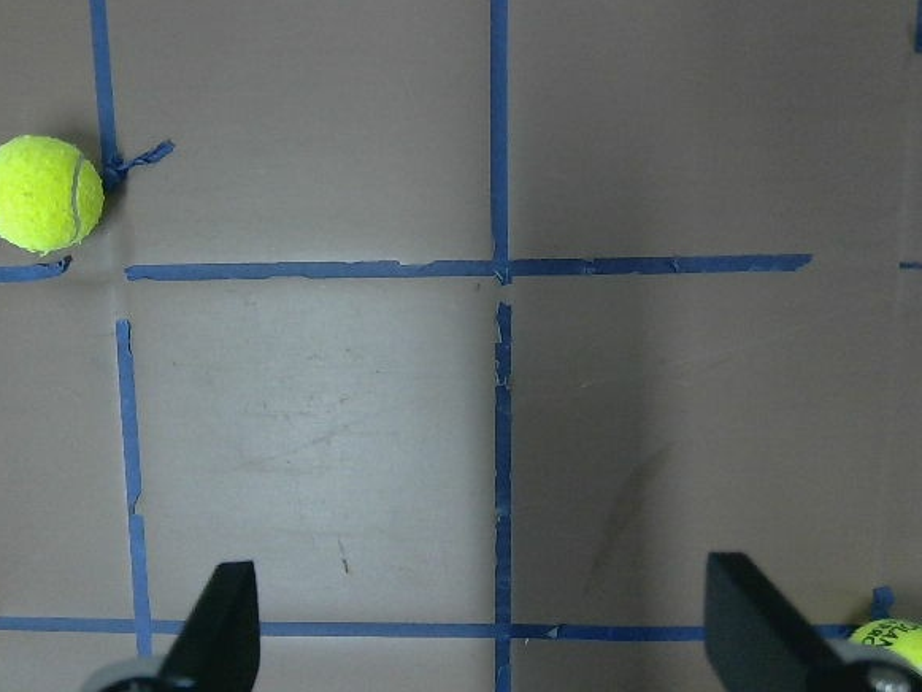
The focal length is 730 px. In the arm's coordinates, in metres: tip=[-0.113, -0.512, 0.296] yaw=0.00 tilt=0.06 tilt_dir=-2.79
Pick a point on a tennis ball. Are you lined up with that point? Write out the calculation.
Tennis ball: at (38, 192)
Going straight down, the gripper lands at: (464, 345)
Offset right in the picture ≈ -0.232 m
Offset up in the picture ≈ 0.095 m
Picture right, in the arm's axes = (cos(yaw), sin(yaw)) = (cos(0.00), sin(0.00)) = (1.000, 0.000)
Picture up, in the arm's axes = (-sin(yaw), cos(yaw)) = (0.000, 1.000)
Move = offset right * picture right + offset up * picture up = -0.232 * (1.000, 0.000) + 0.095 * (0.000, 1.000) = (-0.232, 0.095) m
Goal = tip + move = (-0.113, -0.512) + (-0.232, 0.095) = (-0.345, -0.417) m
Distance to move = sqrt((-0.232)^2 + 0.095^2) = 0.251 m
Lined up (within 0.02 m)? 0.251 >= 0.02, so no
